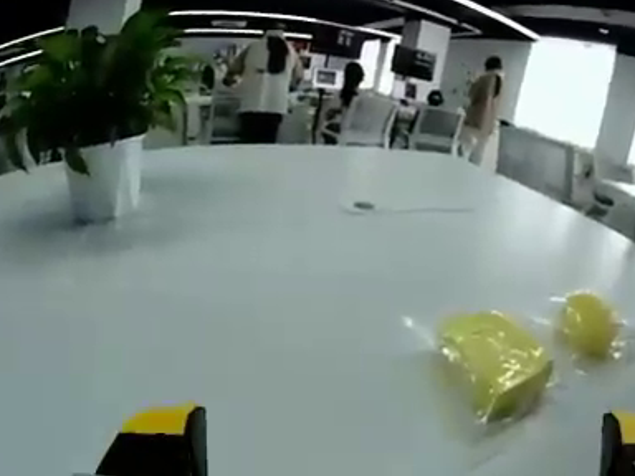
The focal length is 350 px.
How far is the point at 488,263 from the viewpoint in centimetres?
47.0

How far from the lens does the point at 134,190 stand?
21.71 inches

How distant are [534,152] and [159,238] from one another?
158.8cm

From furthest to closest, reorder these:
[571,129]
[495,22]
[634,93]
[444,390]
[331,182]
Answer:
[495,22]
[571,129]
[634,93]
[331,182]
[444,390]

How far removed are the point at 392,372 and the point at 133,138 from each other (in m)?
0.496

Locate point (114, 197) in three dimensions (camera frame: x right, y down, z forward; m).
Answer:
(-0.339, -0.065, 0.504)

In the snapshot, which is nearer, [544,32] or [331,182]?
[331,182]

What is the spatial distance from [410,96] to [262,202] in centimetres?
349.9

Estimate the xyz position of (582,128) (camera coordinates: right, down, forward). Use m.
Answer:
(3.542, -1.592, 3.621)

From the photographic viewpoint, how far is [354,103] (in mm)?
2508

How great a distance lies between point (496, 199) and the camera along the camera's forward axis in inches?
31.71

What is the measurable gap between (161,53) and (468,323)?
59.2cm

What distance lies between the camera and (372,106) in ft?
8.393

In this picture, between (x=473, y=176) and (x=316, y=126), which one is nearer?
(x=473, y=176)

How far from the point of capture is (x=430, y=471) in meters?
0.188

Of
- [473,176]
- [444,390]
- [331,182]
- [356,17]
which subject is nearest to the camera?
[444,390]

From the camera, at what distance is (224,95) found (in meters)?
2.848

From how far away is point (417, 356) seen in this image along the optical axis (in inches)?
11.63

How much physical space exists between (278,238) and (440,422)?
329mm

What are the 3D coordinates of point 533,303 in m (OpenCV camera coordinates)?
(0.271, 0.085, 0.379)

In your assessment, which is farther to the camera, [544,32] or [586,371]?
[544,32]

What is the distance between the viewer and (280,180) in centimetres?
73.1

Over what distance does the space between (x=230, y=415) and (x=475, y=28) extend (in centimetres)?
675.7
